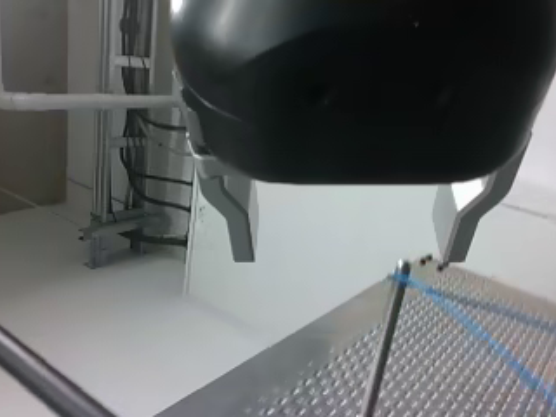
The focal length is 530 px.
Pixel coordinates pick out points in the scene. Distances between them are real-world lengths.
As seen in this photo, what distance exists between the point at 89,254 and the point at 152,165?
0.44m

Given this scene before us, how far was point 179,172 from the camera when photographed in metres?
2.19

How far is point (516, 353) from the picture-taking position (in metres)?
0.62

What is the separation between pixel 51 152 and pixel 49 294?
0.99m

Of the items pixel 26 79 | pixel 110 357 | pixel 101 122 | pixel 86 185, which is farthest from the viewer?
pixel 86 185

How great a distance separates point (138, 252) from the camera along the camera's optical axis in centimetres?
228.1

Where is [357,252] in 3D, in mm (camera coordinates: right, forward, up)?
(227, 1502, -127)

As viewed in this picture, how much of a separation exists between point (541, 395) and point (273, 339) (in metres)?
1.26

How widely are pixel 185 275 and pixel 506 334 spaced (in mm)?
1447

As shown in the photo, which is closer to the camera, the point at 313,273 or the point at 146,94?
the point at 313,273

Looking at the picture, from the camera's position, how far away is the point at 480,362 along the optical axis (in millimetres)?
588

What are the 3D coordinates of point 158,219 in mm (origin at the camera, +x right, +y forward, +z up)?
(-506, 2289, -49)

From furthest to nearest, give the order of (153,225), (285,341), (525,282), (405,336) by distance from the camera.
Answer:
(153,225) → (525,282) → (405,336) → (285,341)

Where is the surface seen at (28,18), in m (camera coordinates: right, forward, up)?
(-1.071, 2.380, 0.819)

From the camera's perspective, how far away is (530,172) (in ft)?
4.68

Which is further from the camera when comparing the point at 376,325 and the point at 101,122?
the point at 101,122

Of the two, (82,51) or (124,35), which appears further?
(82,51)

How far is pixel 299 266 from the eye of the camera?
163.4 centimetres

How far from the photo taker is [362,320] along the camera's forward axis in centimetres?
64.0

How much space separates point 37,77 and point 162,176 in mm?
794

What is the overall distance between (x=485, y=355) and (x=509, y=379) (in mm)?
46

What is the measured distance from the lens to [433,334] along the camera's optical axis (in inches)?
24.99

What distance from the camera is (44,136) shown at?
2576 millimetres
